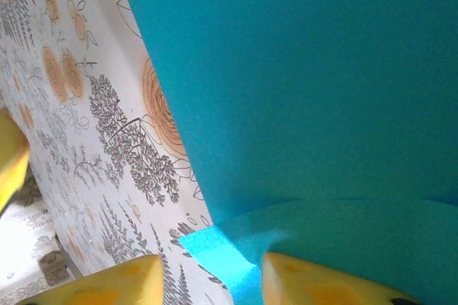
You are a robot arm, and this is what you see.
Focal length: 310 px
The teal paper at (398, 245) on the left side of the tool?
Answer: No
